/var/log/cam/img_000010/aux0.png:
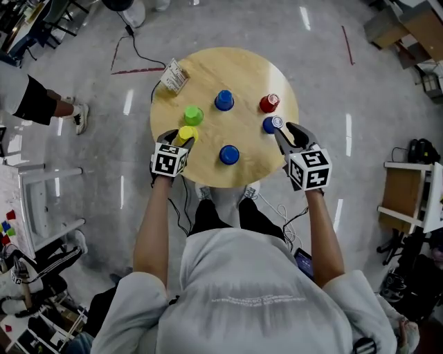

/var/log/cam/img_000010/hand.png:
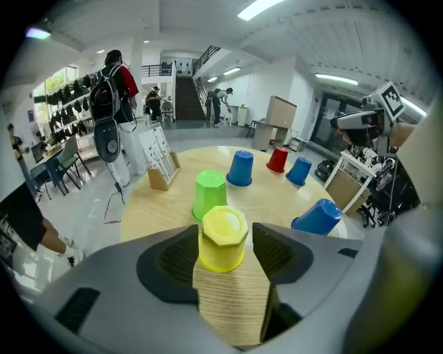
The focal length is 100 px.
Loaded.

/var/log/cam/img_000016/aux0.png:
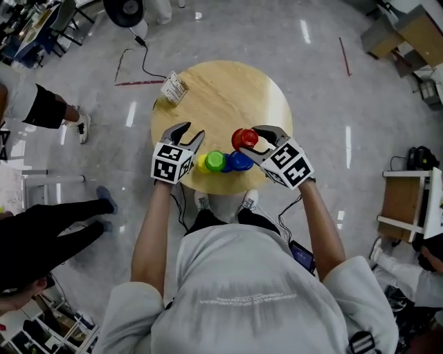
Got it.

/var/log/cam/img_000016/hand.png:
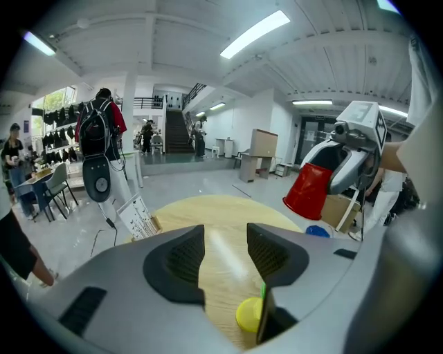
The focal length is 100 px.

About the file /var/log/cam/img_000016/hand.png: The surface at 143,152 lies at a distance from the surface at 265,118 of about 4336 millimeters.
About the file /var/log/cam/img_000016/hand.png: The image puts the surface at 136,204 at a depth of 223 millimeters.
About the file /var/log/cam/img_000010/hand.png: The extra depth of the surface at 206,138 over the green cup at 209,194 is 2814 millimeters.
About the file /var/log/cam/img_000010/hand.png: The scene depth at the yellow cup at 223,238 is 82 millimeters.
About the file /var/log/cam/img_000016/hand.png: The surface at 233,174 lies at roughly 3184 millimeters from the camera.
